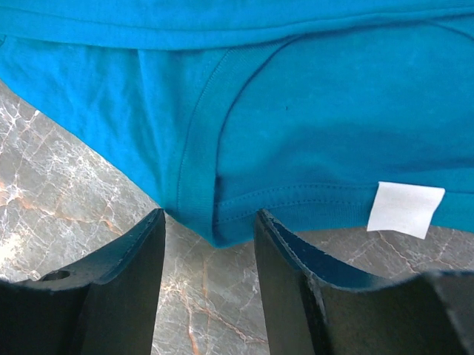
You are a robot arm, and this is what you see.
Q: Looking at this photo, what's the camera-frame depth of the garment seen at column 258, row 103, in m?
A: 0.147
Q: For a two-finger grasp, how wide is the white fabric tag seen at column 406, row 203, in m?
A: 0.024
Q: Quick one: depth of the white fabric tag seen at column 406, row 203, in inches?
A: 5.3
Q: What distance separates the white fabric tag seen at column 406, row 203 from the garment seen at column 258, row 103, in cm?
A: 7.7
